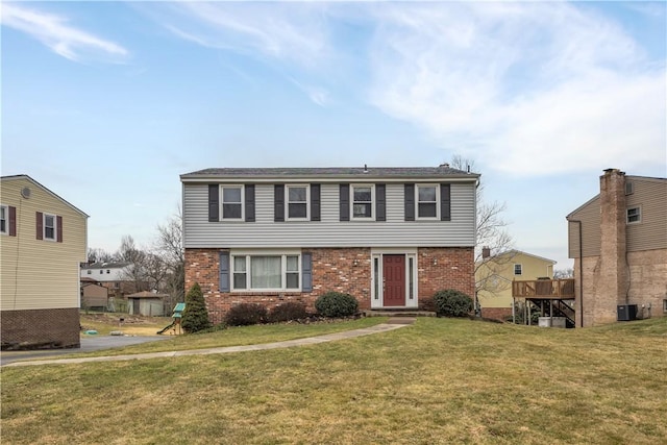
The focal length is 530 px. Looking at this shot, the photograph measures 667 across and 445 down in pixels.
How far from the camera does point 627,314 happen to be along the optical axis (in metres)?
26.3

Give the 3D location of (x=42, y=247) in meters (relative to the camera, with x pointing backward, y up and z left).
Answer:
(-25.50, -1.21, 14.08)

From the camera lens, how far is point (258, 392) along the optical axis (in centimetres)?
813

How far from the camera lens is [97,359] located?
38.5 ft

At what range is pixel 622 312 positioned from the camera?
2645 centimetres

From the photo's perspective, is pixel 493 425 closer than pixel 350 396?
Yes

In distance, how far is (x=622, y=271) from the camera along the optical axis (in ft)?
92.3

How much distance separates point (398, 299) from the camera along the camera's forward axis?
20250mm

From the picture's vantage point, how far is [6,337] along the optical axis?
24109 millimetres

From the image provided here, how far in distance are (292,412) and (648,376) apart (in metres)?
6.01

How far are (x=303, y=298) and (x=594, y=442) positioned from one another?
14885 mm

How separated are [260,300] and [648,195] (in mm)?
20465

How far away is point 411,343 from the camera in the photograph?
39.2 feet

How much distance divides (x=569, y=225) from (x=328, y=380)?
1153 inches

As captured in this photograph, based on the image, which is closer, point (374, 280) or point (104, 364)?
point (104, 364)

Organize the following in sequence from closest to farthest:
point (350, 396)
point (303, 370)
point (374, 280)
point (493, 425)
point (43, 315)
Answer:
point (493, 425), point (350, 396), point (303, 370), point (374, 280), point (43, 315)

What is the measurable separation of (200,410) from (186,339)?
9.29 metres

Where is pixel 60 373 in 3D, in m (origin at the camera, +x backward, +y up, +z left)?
(-10.14, -2.90, 5.24)

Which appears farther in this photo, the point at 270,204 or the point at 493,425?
the point at 270,204

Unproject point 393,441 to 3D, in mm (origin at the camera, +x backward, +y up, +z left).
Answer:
(-6086, -2525, -691)

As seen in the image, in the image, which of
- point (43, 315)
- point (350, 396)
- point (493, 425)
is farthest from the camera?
point (43, 315)

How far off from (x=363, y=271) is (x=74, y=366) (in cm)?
1160

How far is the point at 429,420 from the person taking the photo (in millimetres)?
6684
